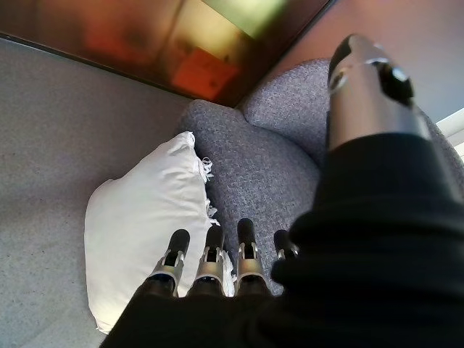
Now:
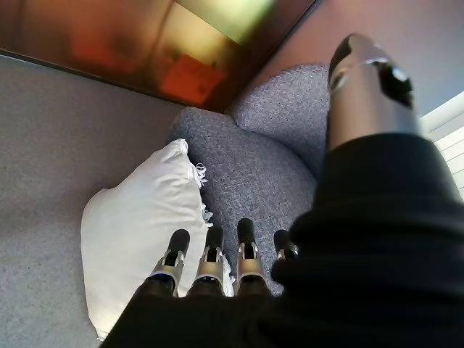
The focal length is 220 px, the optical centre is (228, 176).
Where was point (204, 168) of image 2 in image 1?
[210, 163]
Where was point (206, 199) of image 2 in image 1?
[211, 195]
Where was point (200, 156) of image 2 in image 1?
[207, 150]
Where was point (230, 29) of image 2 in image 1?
[244, 22]
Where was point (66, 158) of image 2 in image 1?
[74, 147]
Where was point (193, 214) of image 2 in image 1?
[196, 209]
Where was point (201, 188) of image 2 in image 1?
[206, 182]
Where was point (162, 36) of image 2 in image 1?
[175, 29]
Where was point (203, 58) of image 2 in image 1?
[215, 51]
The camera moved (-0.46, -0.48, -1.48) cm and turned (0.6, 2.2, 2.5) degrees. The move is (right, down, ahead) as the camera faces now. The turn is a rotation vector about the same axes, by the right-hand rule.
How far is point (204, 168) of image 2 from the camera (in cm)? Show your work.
Same point in image 1: (210, 163)
Lens distortion: small
Corrected for the turn = (210, 163) rotated by (-0.6, -2.2, -2.5) degrees = (201, 166)
Parallax in x = 201 - 204 = -3 px, too small to triangulate
Depth by eye ≈ 51.2 cm
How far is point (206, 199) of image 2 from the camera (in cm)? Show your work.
Same point in image 1: (211, 195)
Lens distortion: small
Corrected for the turn = (211, 195) rotated by (-0.6, -2.2, -2.5) degrees = (203, 198)
Parallax in x = 203 - 206 = -3 px, too small to triangulate
Depth by eye ≈ 51.5 cm
